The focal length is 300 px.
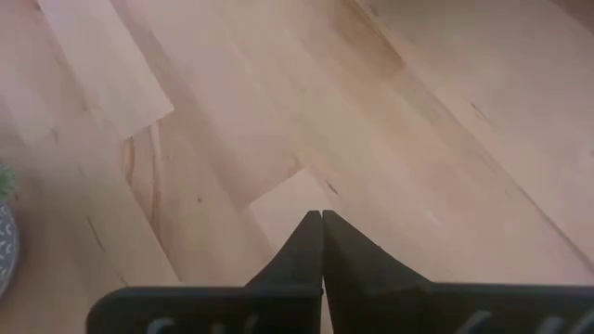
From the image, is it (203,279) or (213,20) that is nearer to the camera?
(203,279)

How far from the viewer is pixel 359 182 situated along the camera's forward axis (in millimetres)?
182

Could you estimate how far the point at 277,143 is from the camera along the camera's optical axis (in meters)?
0.190

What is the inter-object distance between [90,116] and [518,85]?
279 mm

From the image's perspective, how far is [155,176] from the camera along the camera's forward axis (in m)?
0.187

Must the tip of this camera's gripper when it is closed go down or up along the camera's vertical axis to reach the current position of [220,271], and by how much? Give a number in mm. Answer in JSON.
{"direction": "down", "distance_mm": 41}

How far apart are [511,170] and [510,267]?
0.185 ft

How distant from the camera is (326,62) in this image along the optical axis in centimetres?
20.2

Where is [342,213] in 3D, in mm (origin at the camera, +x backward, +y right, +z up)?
(-178, 28, -27)

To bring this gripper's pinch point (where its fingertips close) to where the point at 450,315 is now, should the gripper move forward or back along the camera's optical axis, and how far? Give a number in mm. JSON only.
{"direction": "back", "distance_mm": 72}

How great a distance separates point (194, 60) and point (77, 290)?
15.8cm

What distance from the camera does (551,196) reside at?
17.3cm

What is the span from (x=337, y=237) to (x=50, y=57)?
0.802 feet

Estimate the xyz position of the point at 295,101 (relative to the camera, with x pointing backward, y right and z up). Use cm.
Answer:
(-19.6, 0.0, 4.4)

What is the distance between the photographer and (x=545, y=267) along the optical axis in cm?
16.4

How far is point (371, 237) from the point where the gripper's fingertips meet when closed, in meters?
0.076

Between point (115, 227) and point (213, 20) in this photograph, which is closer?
point (115, 227)

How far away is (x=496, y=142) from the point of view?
183 millimetres

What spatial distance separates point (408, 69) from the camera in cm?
19.9

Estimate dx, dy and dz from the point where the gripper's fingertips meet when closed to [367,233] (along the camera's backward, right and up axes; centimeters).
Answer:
(-6.5, 3.1, -1.9)

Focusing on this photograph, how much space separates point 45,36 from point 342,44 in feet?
0.702

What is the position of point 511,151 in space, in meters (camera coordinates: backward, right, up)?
(-0.181, 0.131, 0.010)

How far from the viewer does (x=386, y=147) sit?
18.7cm

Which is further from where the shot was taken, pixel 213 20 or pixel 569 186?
pixel 213 20

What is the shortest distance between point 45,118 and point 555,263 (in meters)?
0.322
